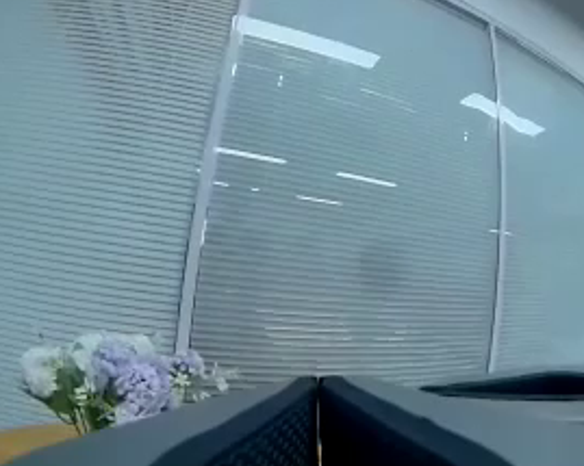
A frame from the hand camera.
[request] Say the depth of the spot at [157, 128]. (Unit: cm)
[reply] Approx. 82.3cm.
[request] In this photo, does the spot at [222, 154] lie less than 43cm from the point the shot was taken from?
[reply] Nope.
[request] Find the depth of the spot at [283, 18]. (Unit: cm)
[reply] Approx. 95.1cm.
